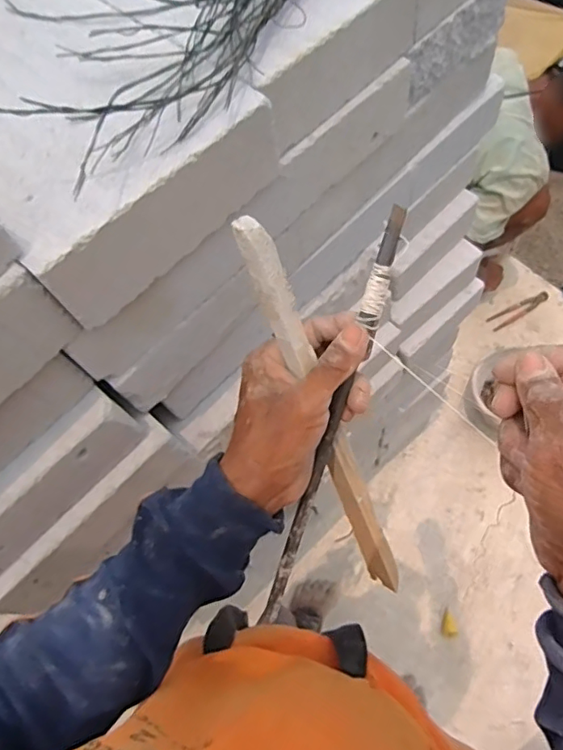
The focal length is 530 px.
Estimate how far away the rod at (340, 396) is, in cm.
36.7
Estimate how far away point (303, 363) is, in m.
0.383
